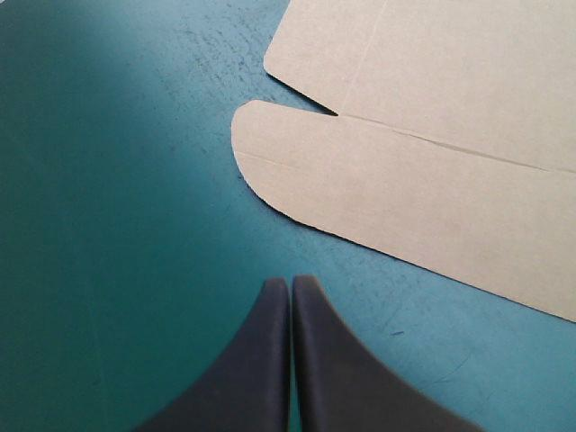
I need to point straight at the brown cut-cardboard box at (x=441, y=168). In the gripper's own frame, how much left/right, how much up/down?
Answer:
right: 12.1 centimeters, then down: 3.2 centimeters
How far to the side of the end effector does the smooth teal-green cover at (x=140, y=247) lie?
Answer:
left: 12.4 centimeters
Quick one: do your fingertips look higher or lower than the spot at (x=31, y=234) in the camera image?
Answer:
lower
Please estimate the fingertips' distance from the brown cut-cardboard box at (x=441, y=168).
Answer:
25.9 centimeters
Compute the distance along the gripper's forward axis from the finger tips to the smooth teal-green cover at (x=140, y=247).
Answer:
24.7 centimeters
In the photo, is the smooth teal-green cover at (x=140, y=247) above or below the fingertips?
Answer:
above
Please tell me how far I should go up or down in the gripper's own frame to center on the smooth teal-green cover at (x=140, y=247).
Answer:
down: 11.0 centimeters
